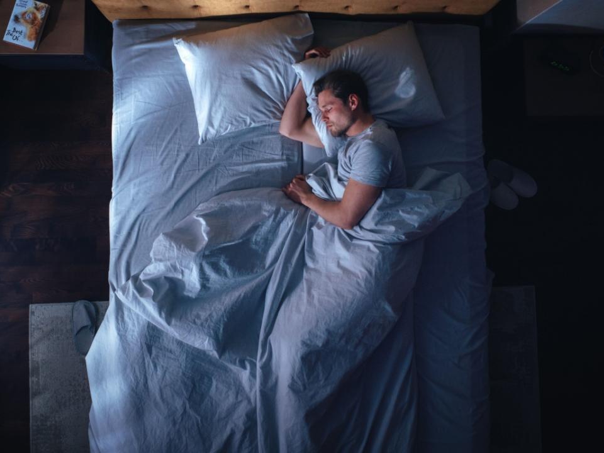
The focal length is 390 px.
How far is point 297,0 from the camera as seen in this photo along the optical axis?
1644 millimetres

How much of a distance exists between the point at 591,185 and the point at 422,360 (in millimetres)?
1495

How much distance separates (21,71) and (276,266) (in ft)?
6.16

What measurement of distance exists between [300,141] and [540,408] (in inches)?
72.9

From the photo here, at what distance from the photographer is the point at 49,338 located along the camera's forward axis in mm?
1983

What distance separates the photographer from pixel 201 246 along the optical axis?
1.42 metres

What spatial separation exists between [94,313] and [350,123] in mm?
1556

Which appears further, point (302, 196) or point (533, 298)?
point (533, 298)

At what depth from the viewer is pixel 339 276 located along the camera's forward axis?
1390mm

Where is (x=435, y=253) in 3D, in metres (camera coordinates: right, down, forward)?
(0.55, 0.11, 1.61)

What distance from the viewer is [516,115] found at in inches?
85.7

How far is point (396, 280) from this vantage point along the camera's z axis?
1.39 meters

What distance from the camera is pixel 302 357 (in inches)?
50.9

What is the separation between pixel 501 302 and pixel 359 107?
123cm

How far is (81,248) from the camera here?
6.87ft

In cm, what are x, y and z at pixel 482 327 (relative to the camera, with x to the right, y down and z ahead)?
(74, 41, 160)

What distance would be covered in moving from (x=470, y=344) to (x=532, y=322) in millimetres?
632

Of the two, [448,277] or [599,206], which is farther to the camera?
[599,206]

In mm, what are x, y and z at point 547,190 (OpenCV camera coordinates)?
(1355, -196, 2158)

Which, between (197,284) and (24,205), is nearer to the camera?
(197,284)

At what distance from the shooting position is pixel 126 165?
1.69 meters
